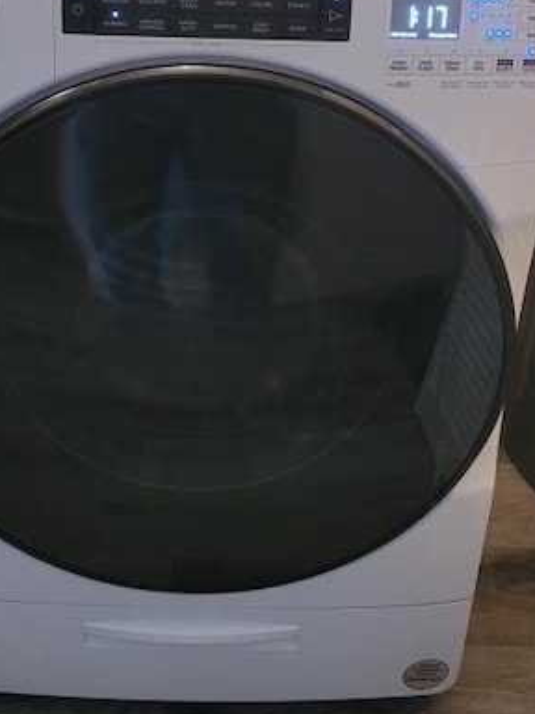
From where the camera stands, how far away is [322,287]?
1.06m

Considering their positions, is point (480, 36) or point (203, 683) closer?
point (480, 36)

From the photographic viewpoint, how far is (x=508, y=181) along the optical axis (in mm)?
1023

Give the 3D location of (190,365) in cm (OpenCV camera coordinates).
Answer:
(-7, 1, 110)

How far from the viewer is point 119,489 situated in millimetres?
1194

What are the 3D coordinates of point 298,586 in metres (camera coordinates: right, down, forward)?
(0.03, 0.25, 1.30)

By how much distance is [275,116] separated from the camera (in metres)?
0.94

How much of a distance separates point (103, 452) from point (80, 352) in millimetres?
129

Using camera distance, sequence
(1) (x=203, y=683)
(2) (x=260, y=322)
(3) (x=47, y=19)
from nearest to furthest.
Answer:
(3) (x=47, y=19) < (2) (x=260, y=322) < (1) (x=203, y=683)

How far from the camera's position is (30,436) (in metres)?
1.15

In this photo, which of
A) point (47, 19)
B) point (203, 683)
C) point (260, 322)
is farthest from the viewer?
point (203, 683)

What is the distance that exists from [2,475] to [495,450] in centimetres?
50

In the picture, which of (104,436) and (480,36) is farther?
(104,436)

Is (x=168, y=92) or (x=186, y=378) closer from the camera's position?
(x=168, y=92)

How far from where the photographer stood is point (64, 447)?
1158 millimetres

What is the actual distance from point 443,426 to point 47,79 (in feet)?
1.70

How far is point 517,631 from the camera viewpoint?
159cm

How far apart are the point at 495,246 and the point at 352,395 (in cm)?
21

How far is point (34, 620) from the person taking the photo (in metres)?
1.32

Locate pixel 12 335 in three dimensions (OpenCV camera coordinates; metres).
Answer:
(-0.24, -0.02, 1.07)

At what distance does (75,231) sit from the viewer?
100cm

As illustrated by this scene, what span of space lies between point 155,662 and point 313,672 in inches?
7.2

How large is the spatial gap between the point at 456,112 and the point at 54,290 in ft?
1.28
